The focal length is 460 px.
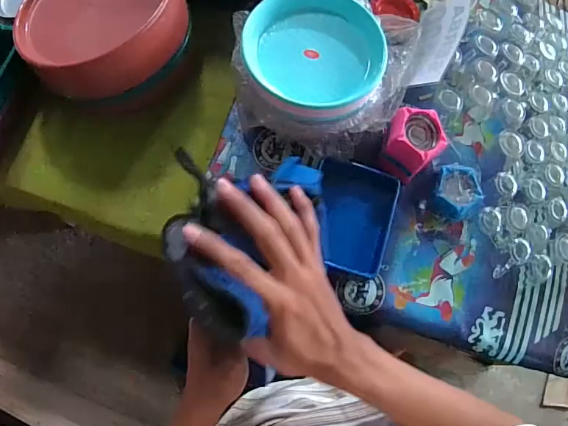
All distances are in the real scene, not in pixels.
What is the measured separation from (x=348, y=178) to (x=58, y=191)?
68.8 cm

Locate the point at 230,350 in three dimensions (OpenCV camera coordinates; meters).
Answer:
(-0.046, 0.125, 0.399)

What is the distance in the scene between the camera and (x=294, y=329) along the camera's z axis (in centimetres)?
34.7

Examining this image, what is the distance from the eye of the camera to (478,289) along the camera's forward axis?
38.65 inches

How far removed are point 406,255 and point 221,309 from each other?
29.53 inches

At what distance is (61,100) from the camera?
42.80 inches

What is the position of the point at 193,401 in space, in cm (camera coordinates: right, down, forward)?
(-8.2, 17.9, 39.9)

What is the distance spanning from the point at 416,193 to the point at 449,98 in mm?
238

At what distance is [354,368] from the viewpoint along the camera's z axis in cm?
36.8

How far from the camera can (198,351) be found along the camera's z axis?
40.2 centimetres

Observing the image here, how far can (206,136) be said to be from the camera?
104.0 centimetres

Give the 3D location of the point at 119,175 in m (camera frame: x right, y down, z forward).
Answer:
(-0.379, -0.087, 1.005)

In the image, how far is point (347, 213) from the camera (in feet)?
3.28

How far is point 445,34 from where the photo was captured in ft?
3.32

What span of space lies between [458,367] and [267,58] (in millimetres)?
1065

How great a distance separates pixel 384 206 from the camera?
95.8 cm

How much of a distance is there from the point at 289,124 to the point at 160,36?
1.088 feet
